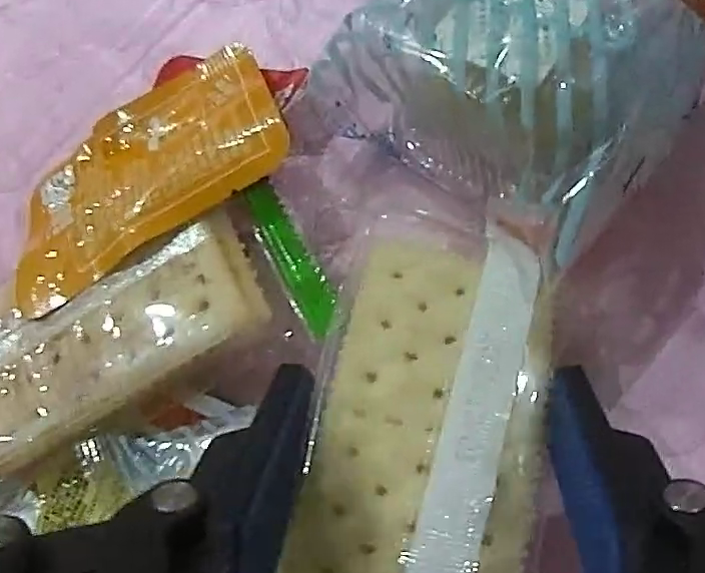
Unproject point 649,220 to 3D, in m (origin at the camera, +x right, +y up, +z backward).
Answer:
(0.080, 0.017, -0.151)

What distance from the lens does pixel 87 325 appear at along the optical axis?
0.155 m

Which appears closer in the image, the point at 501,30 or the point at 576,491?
the point at 576,491

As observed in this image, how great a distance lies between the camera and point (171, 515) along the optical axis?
0.079 m

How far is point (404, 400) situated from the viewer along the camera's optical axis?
0.387ft

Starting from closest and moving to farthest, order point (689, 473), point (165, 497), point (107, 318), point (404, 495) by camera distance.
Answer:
point (165, 497)
point (404, 495)
point (689, 473)
point (107, 318)

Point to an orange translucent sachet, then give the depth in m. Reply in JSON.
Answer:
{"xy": [147, 168], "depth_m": 0.167}

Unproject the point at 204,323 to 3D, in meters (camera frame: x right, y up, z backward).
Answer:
(-0.036, -0.009, -0.148)

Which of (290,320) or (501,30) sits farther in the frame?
(290,320)

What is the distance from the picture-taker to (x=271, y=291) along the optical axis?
0.166 meters

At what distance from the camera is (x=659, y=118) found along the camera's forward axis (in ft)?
0.408

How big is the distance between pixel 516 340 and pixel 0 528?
0.326 ft

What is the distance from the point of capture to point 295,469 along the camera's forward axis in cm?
10.4

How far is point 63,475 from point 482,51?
15.4 centimetres

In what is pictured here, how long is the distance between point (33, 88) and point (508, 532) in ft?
0.834

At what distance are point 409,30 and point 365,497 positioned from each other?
10.3 centimetres

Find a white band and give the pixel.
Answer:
(474, 448)

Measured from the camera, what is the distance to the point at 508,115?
125mm

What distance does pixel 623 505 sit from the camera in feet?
0.253
